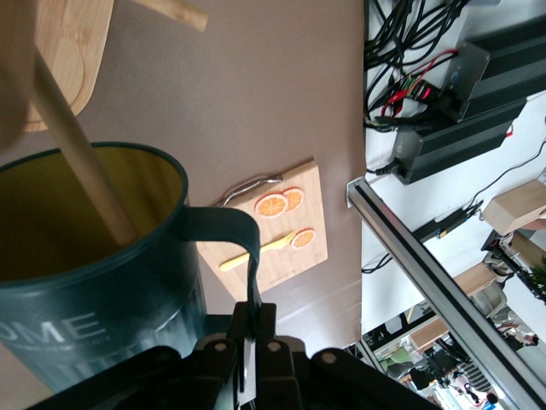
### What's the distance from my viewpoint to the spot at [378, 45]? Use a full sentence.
The distance from the camera to the spot at [378, 45] is 43.0 cm.

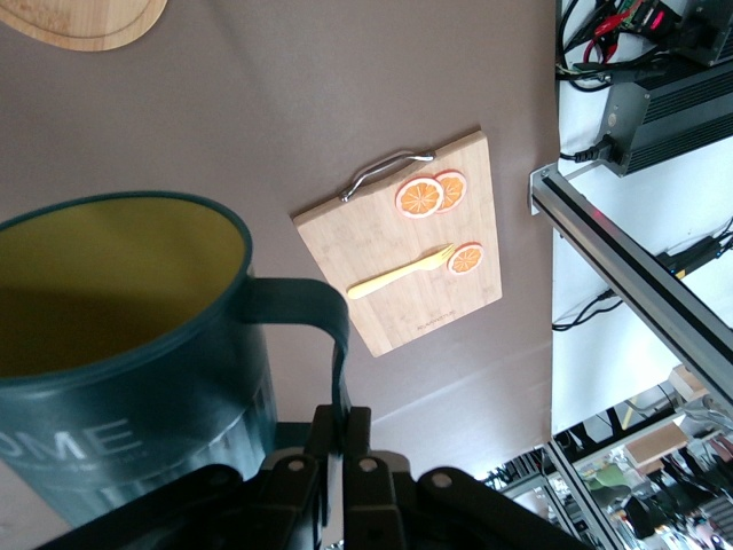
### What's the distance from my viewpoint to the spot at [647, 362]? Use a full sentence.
The distance from the camera to the spot at [647, 362] is 132.7 cm.

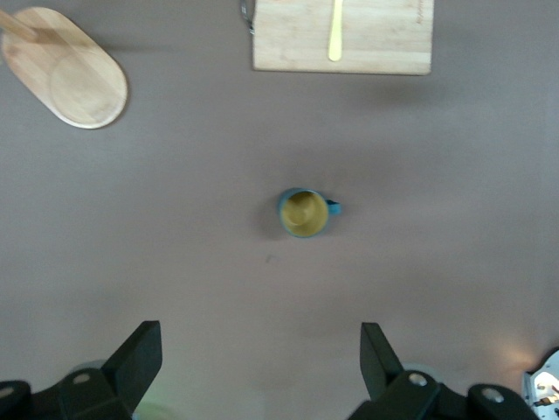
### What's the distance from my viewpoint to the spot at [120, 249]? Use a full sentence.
The distance from the camera to the spot at [120, 249] is 63.5 cm.

